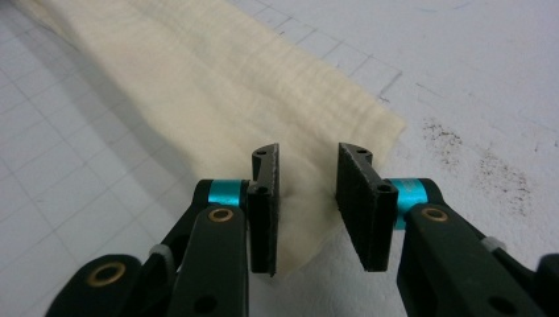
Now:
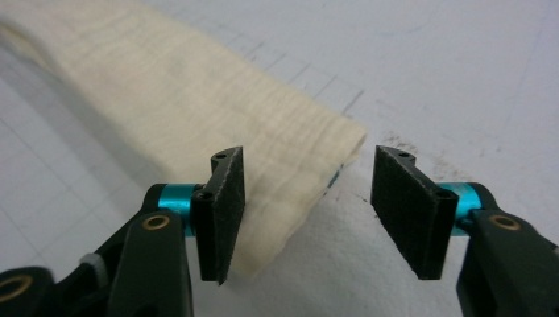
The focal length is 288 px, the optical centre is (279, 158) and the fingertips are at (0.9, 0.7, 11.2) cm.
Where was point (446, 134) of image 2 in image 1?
[495, 124]
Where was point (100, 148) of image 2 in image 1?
[118, 123]
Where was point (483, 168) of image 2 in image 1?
[537, 164]
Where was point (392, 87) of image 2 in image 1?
[434, 70]
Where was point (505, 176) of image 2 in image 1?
out of view
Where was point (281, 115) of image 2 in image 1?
[312, 99]
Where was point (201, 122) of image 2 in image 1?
[229, 109]
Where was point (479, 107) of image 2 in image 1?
[534, 96]
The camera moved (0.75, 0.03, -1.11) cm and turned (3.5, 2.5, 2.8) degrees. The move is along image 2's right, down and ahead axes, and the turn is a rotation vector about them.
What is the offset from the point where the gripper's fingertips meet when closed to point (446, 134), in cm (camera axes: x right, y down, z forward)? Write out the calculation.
Match in image 1: (495, 124)
Lens distortion: small
With the camera's turn undone = (495, 124) rotated by (-3.5, -2.5, -2.8) degrees = (473, 133)
Disparity in x = 473 - 446 = 27 px
Pixels from centre = 473 - 279 = 194 px
Depth = (focal length * move right - pixels from centre * move ahead) / disparity = (288 * 0.75 - 194 * (-1.11)) / 27 = (216 - (-215.34)) / 27 = 431.34 / 27 = 16.0 cm
Right of the camera = (x - centre x) * depth / focal length = (446 - 279) * 16.0 / 288 = 9.3 cm
Down from the camera = (y - centre y) * depth / focal length = (134 - 158) * 16.0 / 288 = -1.3 cm
Offset = (right, down, depth) - fingertips = (9.3, -1.3, 16.0) - (0.9, 0.7, 11.2) = (8.4, -2.0, 4.8) cm
Between the fingers? no
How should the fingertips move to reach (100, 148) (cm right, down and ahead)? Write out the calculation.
Match in image 1: (118, 123)
Lens distortion: small
With the camera's turn undone = (118, 123) rotated by (-3.5, -2.5, -2.8) degrees = (101, 148)
Disparity in x = 101 - 100 = 1 px, too small to triangulate
Depth ≈ 14.6 cm
Right of the camera = (x - centre x) * depth / focal length = (100 - 279) * 14.6 / 288 = -9.1 cm
Down from the camera = (y - centre y) * depth / focal length = (148 - 158) * 14.6 / 288 = -0.5 cm
Offset = (right, down, depth) - fingertips = (-9.1, -0.5, 14.6) - (0.9, 0.7, 11.2) = (-10.0, -1.2, 3.4) cm
Between the fingers? no
